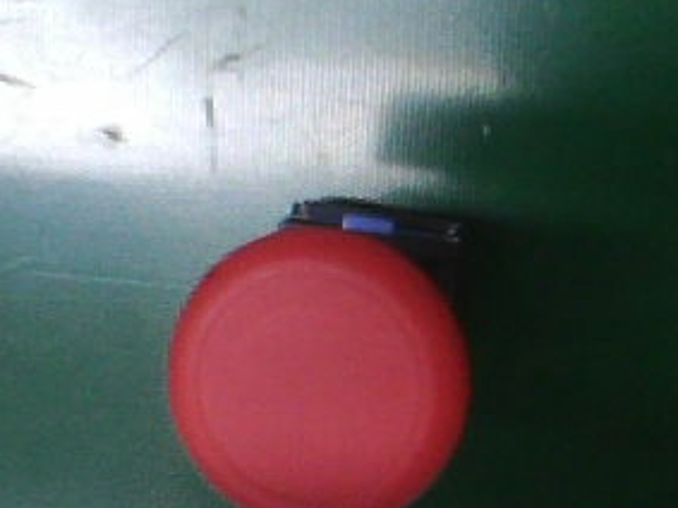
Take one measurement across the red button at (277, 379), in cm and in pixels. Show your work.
True size ~ 3.7 cm
Edges: (171, 379), (468, 379)
Apparent size = 468 - 171 = 297 px
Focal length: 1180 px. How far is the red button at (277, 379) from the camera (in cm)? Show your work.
Distance = focal length * true size / apparent size = 1180 * 3.7 / 297 = 14.7 cm
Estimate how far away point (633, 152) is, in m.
0.208
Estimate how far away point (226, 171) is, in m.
0.220
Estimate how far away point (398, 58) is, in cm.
21.2
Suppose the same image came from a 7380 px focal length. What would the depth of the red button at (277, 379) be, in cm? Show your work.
Distance = focal length * true size / apparent size = 7380 * 3.7 / 297 = 91.9 cm
